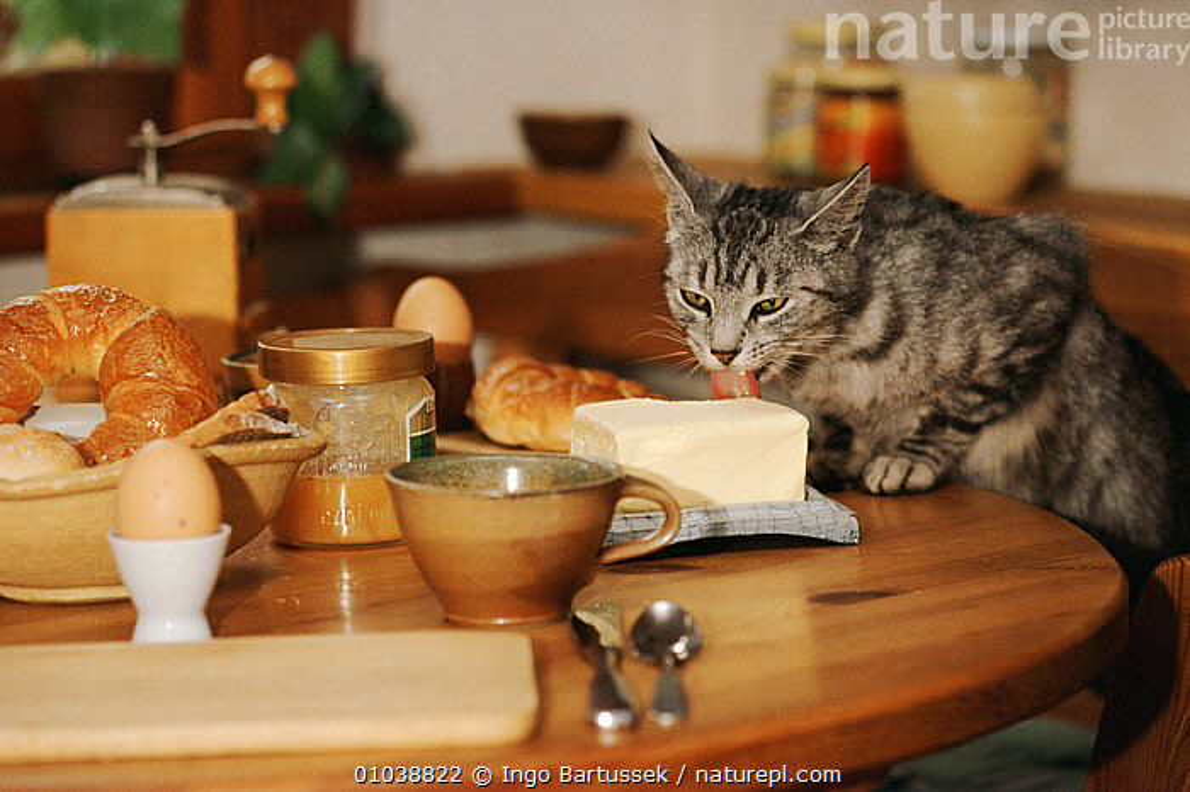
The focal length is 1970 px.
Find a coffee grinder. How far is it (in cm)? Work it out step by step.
Position in the image: (172, 226)
Edges: (121, 288), (294, 77)
Span in the image = √((294 - 121)² + (288 - 77)²) = 273 px
Physical span ≈ 20.0 cm
Depth = focal length · physical span / span in the image = 1970 · 20.0 / 273 = 144.3 cm
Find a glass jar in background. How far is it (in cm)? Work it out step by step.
Position in the image: (352, 427)
Edges: (337, 546), (362, 328)
Span in the image = √((362 - 337)² + (546 - 328)²) = 219 px
Physical span ≈ 11.5 cm
Depth = focal length · physical span / span in the image = 1970 · 11.5 / 219 = 103.4 cm
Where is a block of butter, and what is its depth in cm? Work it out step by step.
Position in the image: (701, 447)
Edges: (572, 430), (804, 461)
Span in the image = √((804 - 572)² + (461 - 430)²) = 234 px
Physical span ≈ 12.3 cm
Depth = focal length · physical span / span in the image = 1970 · 12.3 / 234 = 103.6 cm
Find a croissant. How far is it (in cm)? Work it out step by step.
Position in the image: (539, 400)
Edges: (468, 410), (662, 396)
Span in the image = √((662 - 468)² + (410 - 396)²) = 195 px
Physical span ≈ 11.6 cm
Depth = focal length · physical span / span in the image = 1970 · 11.6 / 195 = 117.2 cm
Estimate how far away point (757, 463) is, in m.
1.04
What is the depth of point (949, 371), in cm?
124.8
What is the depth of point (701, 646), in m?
0.89
